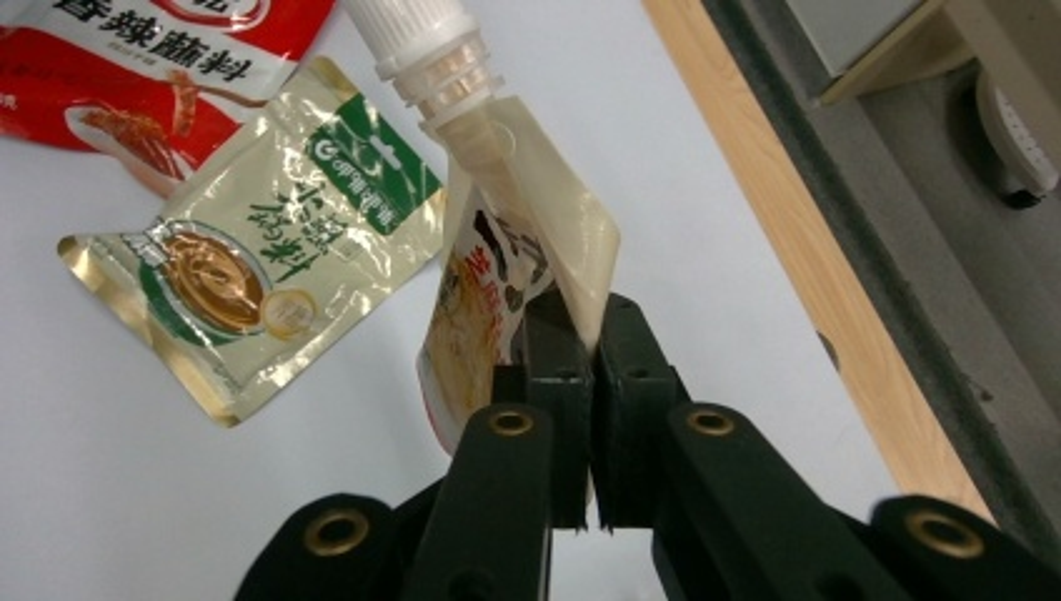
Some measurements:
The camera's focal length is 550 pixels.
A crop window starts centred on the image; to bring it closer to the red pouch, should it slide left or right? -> Left.
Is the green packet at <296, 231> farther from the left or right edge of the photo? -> Right.
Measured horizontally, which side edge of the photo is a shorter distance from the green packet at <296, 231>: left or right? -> Left.
